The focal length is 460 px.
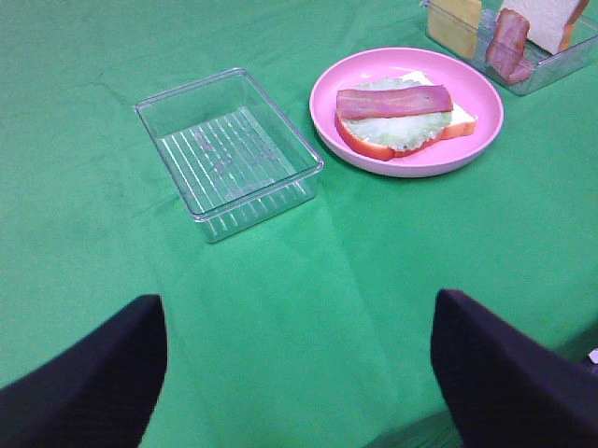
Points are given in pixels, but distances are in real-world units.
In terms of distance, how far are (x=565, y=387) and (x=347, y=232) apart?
36.6cm

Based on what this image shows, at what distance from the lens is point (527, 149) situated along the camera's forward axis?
50.4 centimetres

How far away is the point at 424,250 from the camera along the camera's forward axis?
1.392 feet

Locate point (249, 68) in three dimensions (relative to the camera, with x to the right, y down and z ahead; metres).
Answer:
(-0.065, -0.183, 0.625)

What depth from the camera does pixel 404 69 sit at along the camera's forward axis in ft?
1.910

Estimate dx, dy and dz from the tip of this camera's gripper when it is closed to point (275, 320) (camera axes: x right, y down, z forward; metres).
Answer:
(-0.018, 0.066, 0.264)

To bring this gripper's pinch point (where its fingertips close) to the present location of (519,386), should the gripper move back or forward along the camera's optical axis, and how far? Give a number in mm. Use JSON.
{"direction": "back", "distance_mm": 41}

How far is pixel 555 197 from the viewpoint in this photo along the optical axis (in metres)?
0.459

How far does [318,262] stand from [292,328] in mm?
67

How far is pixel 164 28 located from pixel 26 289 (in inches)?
17.63

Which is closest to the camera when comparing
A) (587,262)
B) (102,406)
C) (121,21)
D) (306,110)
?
(102,406)

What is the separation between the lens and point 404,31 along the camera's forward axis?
2.195ft

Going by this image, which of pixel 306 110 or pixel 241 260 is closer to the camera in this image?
pixel 241 260

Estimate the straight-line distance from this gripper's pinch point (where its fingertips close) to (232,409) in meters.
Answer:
0.255

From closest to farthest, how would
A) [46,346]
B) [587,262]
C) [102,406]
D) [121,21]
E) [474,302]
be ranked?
1. [102,406]
2. [474,302]
3. [46,346]
4. [587,262]
5. [121,21]

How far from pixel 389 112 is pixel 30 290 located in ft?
1.288

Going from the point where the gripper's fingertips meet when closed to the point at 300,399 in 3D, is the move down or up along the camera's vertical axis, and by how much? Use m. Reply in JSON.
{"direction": "down", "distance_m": 0.114}

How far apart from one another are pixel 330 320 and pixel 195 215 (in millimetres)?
146

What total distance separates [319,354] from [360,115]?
263 millimetres

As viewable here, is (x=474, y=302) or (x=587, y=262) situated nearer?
(x=474, y=302)

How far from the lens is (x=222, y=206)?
15.90 inches

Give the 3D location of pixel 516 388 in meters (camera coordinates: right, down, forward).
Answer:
(0.038, 0.032, 0.081)

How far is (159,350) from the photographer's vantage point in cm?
11.4

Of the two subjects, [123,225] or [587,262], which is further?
[123,225]

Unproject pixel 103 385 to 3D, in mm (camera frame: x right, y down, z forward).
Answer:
(-35, 33, 85)

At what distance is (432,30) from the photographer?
64.4 cm

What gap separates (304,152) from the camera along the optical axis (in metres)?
0.458
